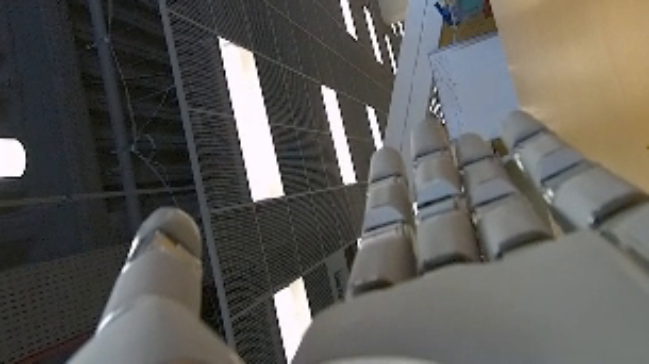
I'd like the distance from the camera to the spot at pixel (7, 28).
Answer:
About 2.76 m.
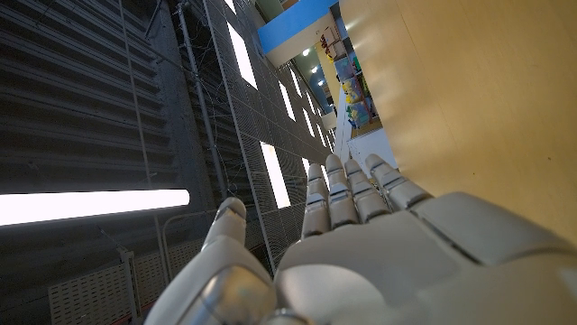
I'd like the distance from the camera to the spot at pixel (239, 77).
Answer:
About 3.48 m.
